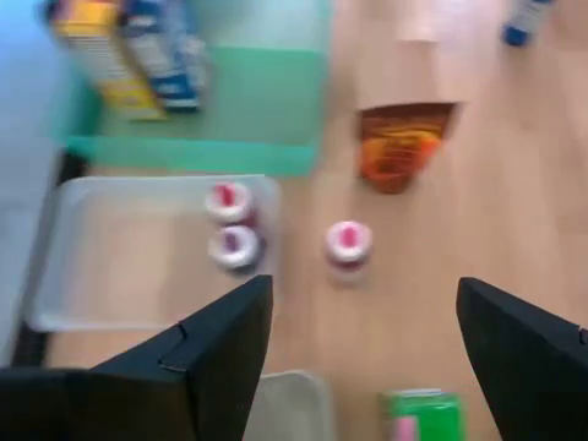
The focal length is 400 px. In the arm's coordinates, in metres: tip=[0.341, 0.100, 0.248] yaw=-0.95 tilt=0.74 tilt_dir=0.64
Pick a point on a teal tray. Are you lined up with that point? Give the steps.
Teal tray: at (254, 130)
Where the gripper would land if lowered straight down: (347, 359)
Error right in the image ≈ -0.095 m
Error up in the image ≈ 0.233 m
Image right, in the arm's axes = (cos(yaw), sin(yaw)) = (cos(-0.95), sin(-0.95)) = (0.582, -0.813)
Image up, in the arm's axes = (-sin(yaw), cos(yaw)) = (0.813, 0.582)
Move = error right × image right + error up × image up = -0.095 × (0.582, -0.813) + 0.233 × (0.813, 0.582) = (0.134, 0.213) m
New position = tip + move = (0.341, 0.100) + (0.134, 0.213) = (0.475, 0.313) m
Length of the move = √(0.134² + 0.213²) = 0.252 m
Lined up (within 0.02 m)? 0.252 ≥ 0.02, so no
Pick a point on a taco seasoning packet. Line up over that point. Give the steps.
Taco seasoning packet: at (403, 129)
Where the gripper would land if lowered straight down: (347, 359)
Error right in the image ≈ 0.046 m
Error up in the image ≈ 0.166 m
Image right, in the arm's axes = (cos(yaw), sin(yaw)) = (cos(-0.95), sin(-0.95)) = (0.582, -0.813)
Image up, in the arm's axes = (-sin(yaw), cos(yaw)) = (0.813, 0.582)
Move = error right × image right + error up × image up = 0.046 × (0.582, -0.813) + 0.166 × (0.813, 0.582) = (0.162, 0.059) m
New position = tip + move = (0.341, 0.100) + (0.162, 0.059) = (0.503, 0.159) m
Length of the move = √(0.162² + 0.059²) = 0.172 m
Lined up before the move (within 0.02 m)? 0.172 ≥ 0.02, so no
